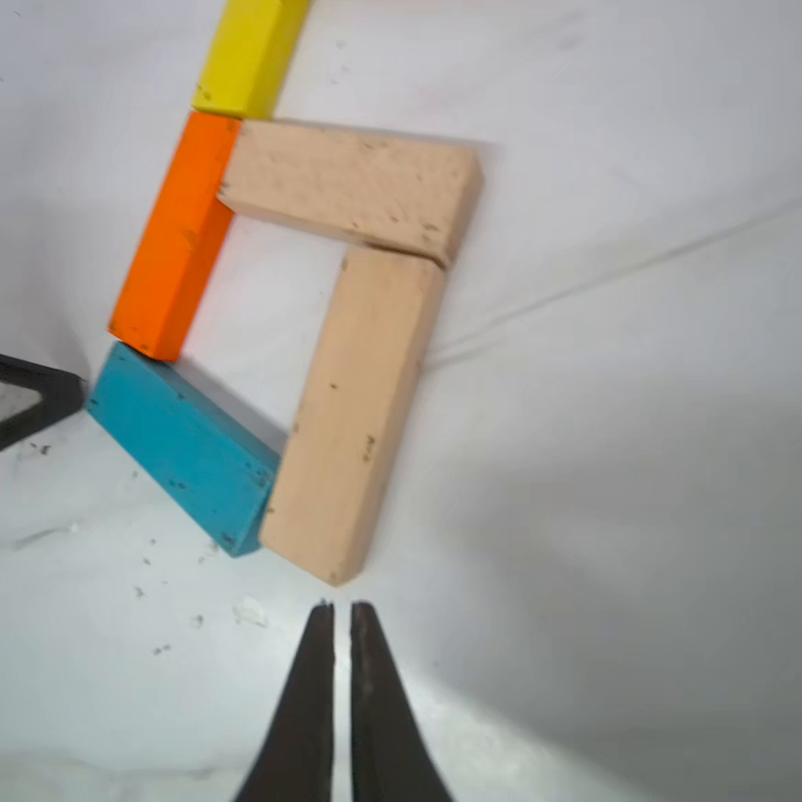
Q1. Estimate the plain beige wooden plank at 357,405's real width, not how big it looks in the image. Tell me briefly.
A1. Probably around 33 millimeters.

